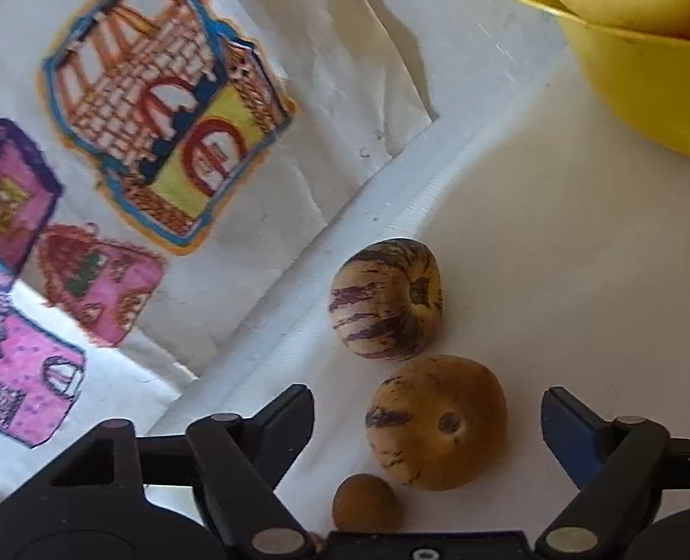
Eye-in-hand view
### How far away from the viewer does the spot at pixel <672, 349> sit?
The spot at pixel <672, 349> lies at roughly 155 millimetres from the camera.

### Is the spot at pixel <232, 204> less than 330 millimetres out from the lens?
Yep

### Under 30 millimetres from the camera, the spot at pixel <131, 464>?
Nope

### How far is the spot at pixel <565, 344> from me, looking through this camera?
From where the picture was taken, the spot at pixel <565, 344> is about 181 millimetres away.

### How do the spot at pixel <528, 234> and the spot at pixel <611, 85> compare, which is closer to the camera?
Looking at the spot at pixel <528, 234> and the spot at pixel <611, 85>, what sits nearer the lens is the spot at pixel <611, 85>.

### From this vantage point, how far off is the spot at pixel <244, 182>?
Looking through the camera, the spot at pixel <244, 182> is about 206 millimetres away.

